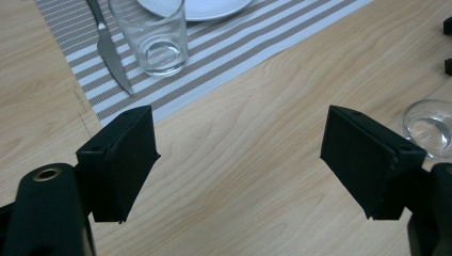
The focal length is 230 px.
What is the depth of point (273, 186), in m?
0.234
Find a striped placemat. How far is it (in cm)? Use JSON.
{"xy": [232, 42], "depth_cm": 31.7}
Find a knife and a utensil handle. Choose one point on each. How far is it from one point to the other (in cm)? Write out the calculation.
Knife: pixel (106, 45), depth ~ 30.3 cm
Utensil handle: pixel (98, 14), depth ~ 32.4 cm
Difference in the image plane ~ 5.6 cm
Depth difference = 32.4 - 30.3 = 2.1 cm
Straight-line distance = sqrt(difference in the image plane**2 + depth difference**2) = sqrt(5.6**2 + 2.1**2) = 6.0 cm
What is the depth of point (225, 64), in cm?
30.0
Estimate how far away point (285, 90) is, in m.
0.286
